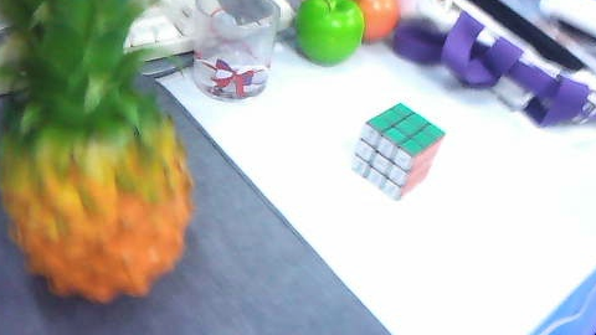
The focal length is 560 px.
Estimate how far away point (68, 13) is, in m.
0.256
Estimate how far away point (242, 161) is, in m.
0.506
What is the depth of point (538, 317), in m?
0.456
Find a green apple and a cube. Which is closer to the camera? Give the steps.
Green apple: pixel (329, 20), depth ≈ 62.4 cm
Cube: pixel (399, 144), depth ≈ 48.8 cm
Depths: 48.8 < 62.4
Closer to the camera: cube
